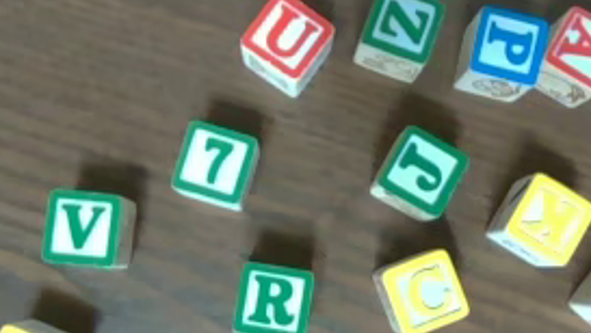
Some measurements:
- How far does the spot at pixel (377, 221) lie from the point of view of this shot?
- Roughly 12.7 inches from the viewpoint.
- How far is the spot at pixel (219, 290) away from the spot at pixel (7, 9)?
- Just about 6.4 inches.
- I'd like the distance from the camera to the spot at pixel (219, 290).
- Roughly 12.4 inches.
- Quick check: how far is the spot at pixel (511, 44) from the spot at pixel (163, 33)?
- ~6.2 inches
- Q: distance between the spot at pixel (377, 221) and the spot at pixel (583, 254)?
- Just about 3.8 inches.
